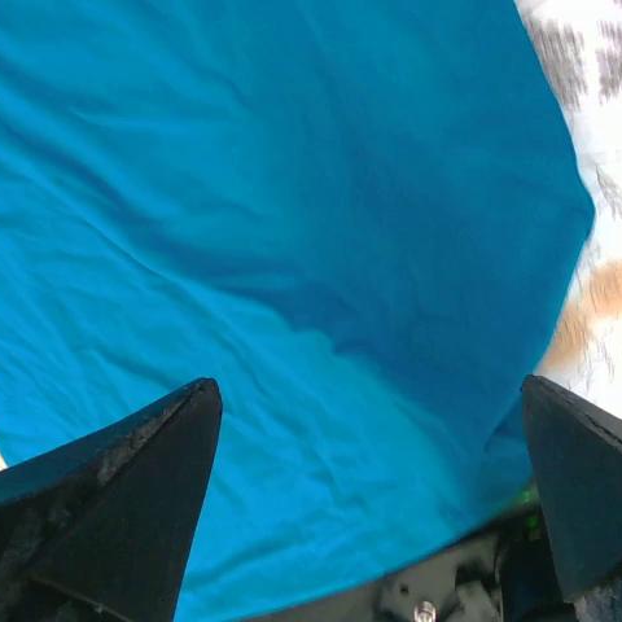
Along the gripper's pointing direction, the fabric near (x=246, y=193) lies ahead of the fingertips by 17 cm.
In this image, the fabric near (x=246, y=193) sits on the gripper's left.
